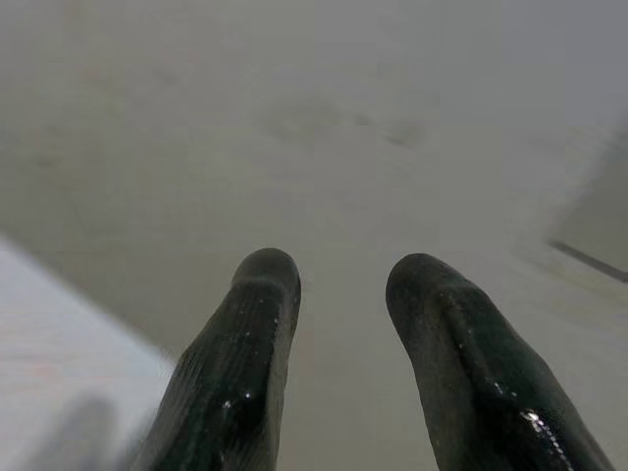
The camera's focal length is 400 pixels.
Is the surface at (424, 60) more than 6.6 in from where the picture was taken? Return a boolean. true
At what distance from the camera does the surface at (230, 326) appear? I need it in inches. 2.6 in
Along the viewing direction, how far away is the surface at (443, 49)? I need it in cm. 30.4 cm
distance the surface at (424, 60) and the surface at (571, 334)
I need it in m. 0.244 m
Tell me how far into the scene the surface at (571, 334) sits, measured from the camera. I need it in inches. 12.4 in
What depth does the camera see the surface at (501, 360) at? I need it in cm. 6.2 cm
